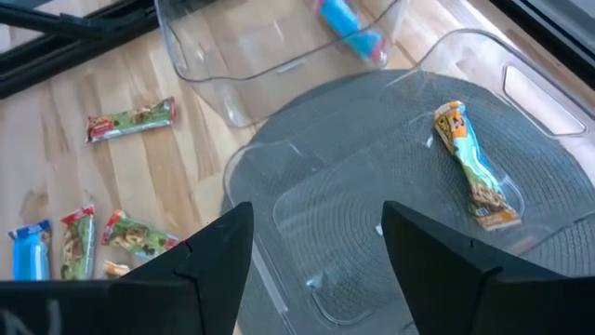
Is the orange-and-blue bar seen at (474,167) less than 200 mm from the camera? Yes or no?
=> No
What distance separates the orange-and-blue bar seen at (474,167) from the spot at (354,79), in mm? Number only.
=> 173
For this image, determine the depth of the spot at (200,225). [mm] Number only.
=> 336
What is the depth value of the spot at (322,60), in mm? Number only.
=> 374
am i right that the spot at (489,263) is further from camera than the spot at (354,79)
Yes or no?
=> No
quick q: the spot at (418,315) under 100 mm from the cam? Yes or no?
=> Yes
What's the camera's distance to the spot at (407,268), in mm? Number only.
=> 87
